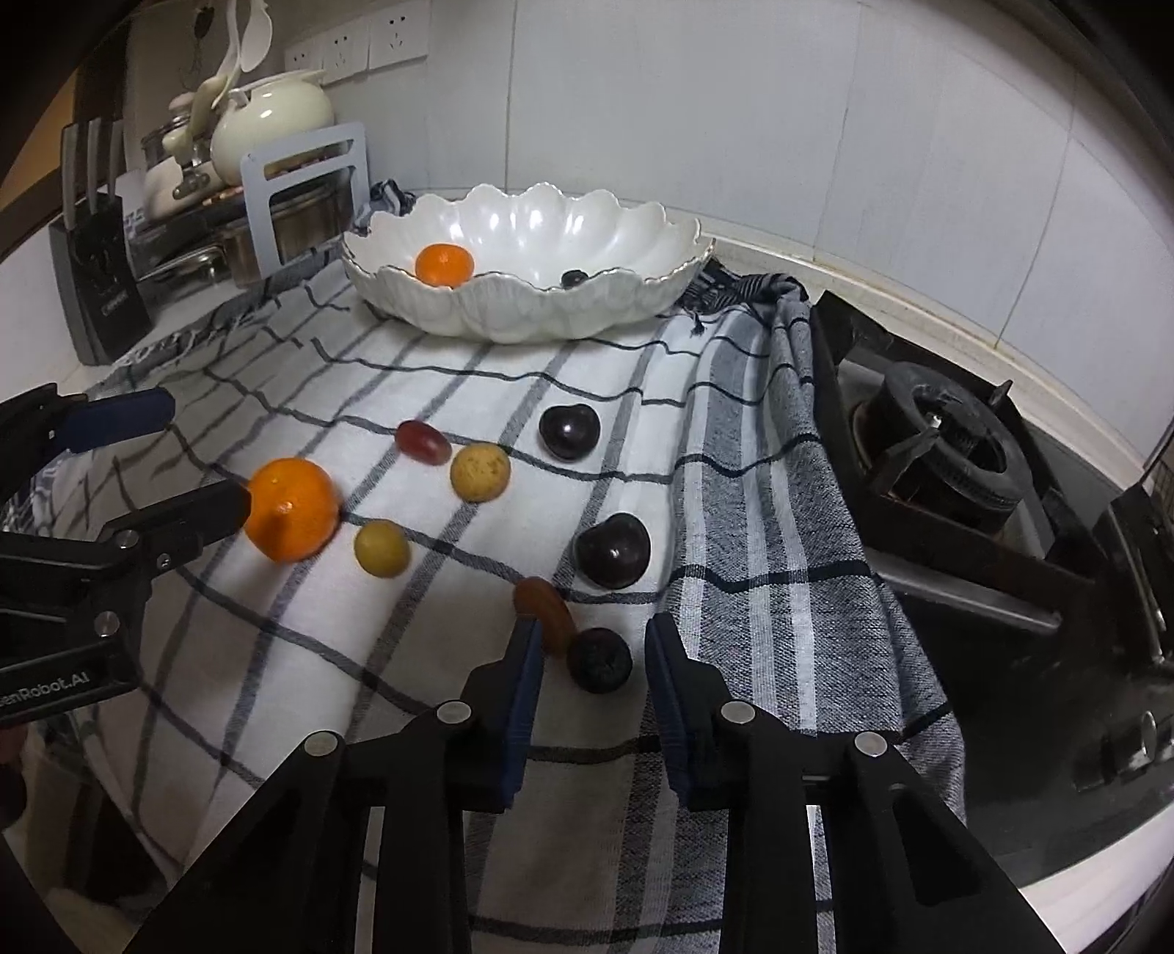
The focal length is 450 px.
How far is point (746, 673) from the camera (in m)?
0.144
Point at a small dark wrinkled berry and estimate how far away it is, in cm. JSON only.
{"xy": [599, 660], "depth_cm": 14.0}
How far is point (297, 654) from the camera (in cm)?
13.9
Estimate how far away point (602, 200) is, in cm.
37.5
